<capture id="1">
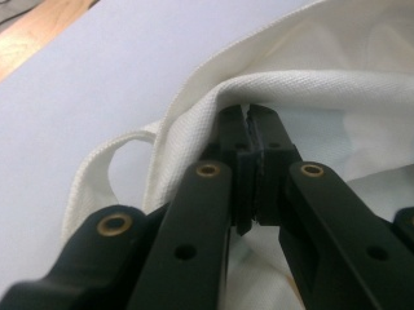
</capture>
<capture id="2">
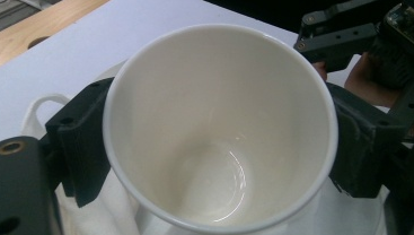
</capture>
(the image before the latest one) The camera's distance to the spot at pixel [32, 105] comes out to 24.0 cm.
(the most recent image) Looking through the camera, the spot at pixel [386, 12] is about 16.9 cm away.
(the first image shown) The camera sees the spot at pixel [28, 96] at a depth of 24.6 cm.
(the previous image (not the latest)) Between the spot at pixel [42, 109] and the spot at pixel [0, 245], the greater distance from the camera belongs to the spot at pixel [42, 109].
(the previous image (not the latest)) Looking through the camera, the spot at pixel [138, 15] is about 27.1 cm away.
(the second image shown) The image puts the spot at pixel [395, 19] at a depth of 15.2 cm.
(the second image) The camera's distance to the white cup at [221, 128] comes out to 14.9 cm.
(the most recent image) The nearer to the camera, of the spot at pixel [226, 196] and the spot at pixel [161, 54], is the spot at pixel [161, 54].
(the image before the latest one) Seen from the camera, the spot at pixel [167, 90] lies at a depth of 22.3 cm.
